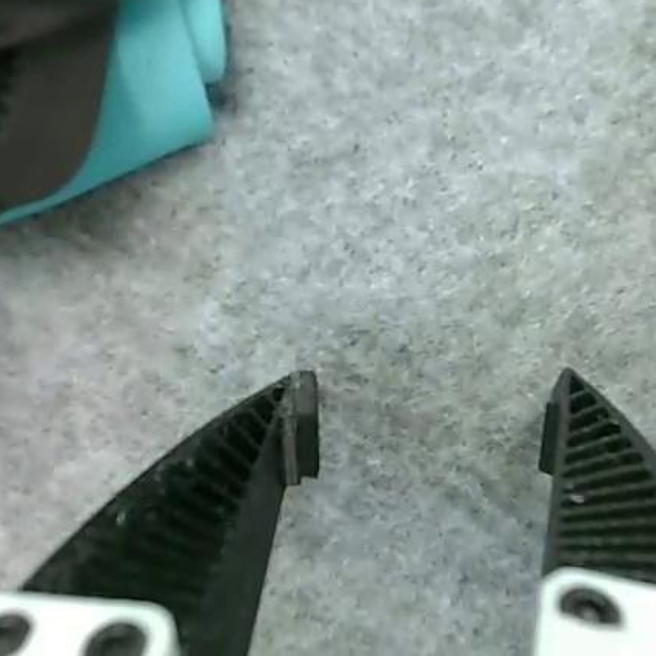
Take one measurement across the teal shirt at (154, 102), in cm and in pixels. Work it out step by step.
Physical size ≈ 1.8 cm
Endpoints: (107, 75), (209, 135)
Apparent size = √((209 − 107)² + (135 − 75)²) = 118 px
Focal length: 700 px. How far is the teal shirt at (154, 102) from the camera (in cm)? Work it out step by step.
Depth = focal length × physical size ÷ apparent size = 700 × 1.8 ÷ 118 = 10.7 cm
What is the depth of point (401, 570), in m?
0.14
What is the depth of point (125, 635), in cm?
7.1
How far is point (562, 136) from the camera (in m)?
0.13
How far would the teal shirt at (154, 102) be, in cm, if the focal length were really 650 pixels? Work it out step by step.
Depth = focal length × physical size ÷ apparent size = 650 × 1.8 ÷ 118 = 9.9 cm
